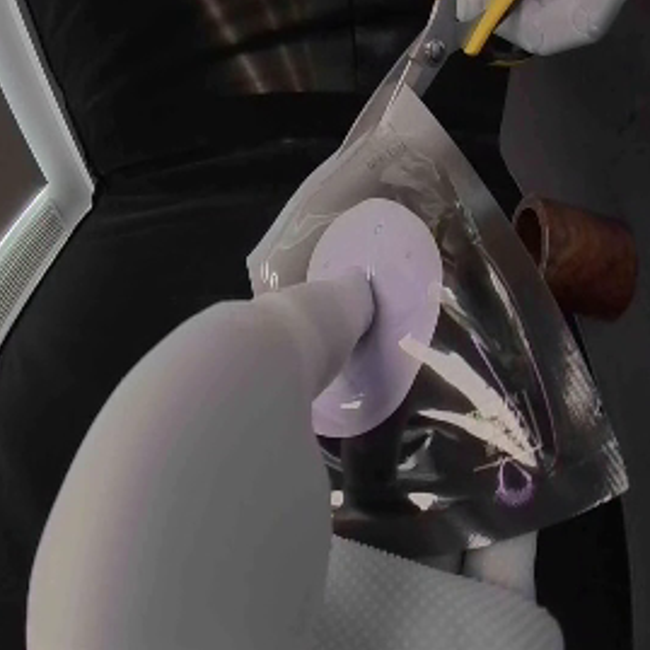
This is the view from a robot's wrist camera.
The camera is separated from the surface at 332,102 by 103.0 cm.
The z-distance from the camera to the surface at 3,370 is 84.5 cm.
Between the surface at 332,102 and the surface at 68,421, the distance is 113.3 cm.
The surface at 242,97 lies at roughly 105.8 cm from the camera.
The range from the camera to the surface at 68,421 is 71.1 cm.
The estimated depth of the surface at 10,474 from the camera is 62.5 cm.
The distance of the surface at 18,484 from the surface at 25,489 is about 4.1 cm.
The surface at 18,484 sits 61.1 cm from the camera.
